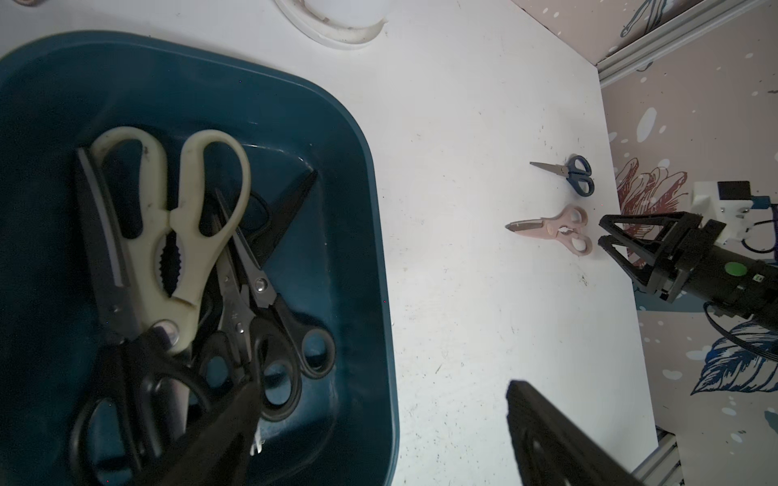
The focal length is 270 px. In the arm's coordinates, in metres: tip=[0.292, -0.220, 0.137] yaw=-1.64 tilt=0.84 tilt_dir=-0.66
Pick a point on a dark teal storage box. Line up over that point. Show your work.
Dark teal storage box: pixel (82, 83)
Going straight down, the gripper lands at: (302, 346)
Gap right in the picture ≈ -0.114 m
Gap up in the picture ≈ 0.121 m
Picture right, in the arm's axes = (cos(yaw), sin(yaw)) = (cos(-1.64), sin(-1.64)) = (-0.069, -0.998)
Picture up, in the arm's axes = (-sin(yaw), cos(yaw)) = (0.998, -0.069)
Move = gap right * picture right + gap up * picture up = -0.114 * (-0.069, -0.998) + 0.121 * (0.998, -0.069) = (0.129, 0.105) m
Goal = tip + move = (0.292, -0.220) + (0.129, 0.105) = (0.421, -0.115) m
Distance to move = sqrt(0.129^2 + 0.105^2) = 0.166 m
Lined up before the move (within 0.02 m)? 0.166 >= 0.02, so no
